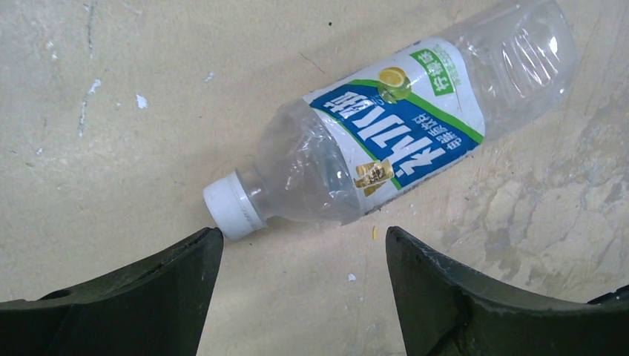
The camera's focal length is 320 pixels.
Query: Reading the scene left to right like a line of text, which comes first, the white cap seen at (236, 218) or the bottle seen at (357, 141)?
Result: the white cap
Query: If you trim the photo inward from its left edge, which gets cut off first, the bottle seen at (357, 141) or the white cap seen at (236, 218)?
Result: the white cap
